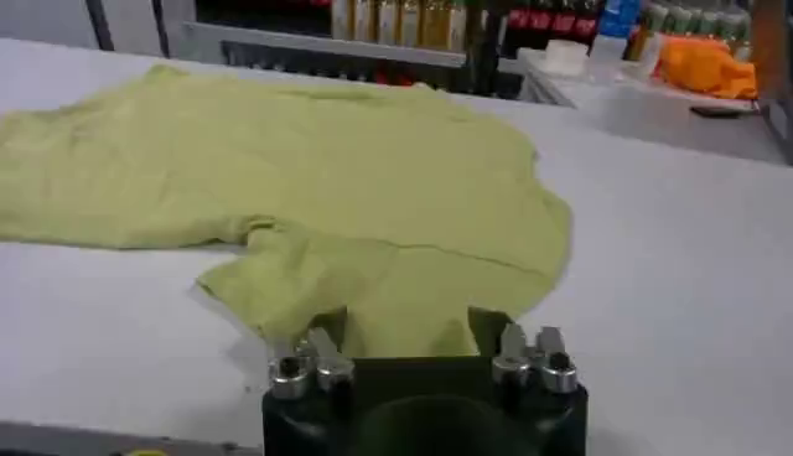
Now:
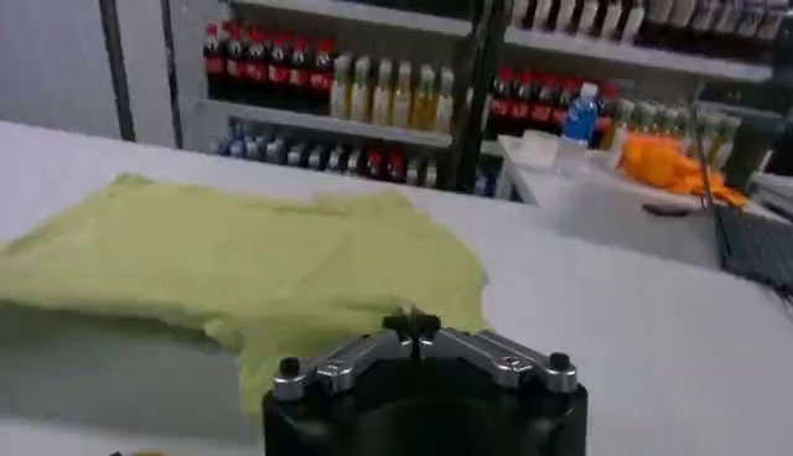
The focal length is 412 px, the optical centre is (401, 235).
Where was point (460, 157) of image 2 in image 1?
[475, 78]
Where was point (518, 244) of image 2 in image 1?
[562, 141]
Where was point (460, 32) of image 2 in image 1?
out of view
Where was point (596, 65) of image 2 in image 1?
out of view
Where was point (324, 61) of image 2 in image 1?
out of view
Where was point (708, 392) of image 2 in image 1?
out of view
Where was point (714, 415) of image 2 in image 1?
out of view
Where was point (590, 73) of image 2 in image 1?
out of view
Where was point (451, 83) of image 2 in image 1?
out of view
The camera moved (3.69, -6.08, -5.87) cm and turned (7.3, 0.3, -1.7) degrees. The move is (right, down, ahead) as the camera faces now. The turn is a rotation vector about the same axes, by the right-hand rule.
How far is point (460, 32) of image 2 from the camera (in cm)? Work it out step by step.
In image 1: out of view, so can't triangulate
Depth by eye ≈ 130.9 cm
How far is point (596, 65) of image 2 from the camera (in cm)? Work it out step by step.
In image 1: out of view, so can't triangulate
Depth by eye ≈ 154.2 cm
